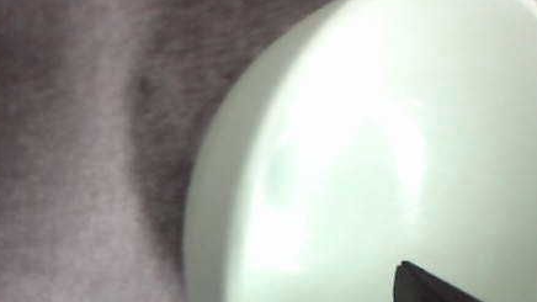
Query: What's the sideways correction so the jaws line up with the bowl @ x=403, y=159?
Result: 7 cm to the right
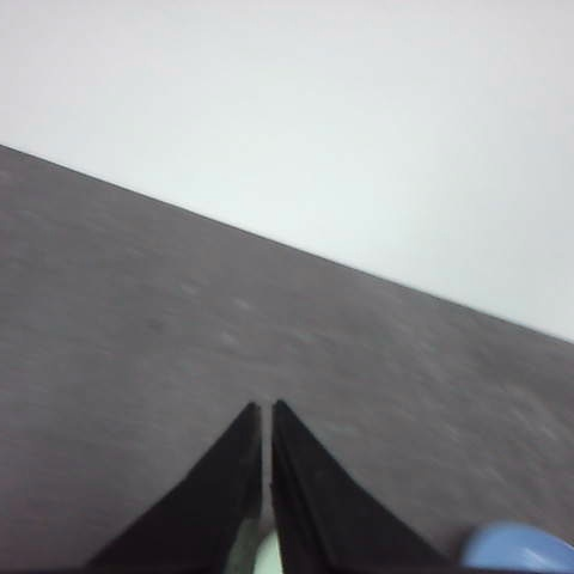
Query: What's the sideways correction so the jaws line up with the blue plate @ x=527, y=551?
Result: 22 cm to the right
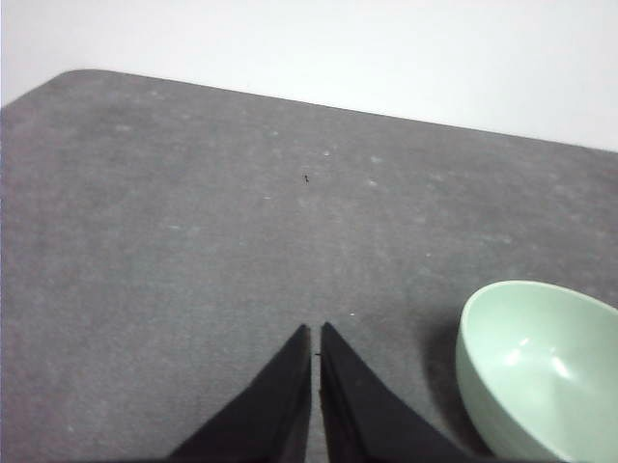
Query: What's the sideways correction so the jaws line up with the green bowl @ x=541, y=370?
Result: 14 cm to the right
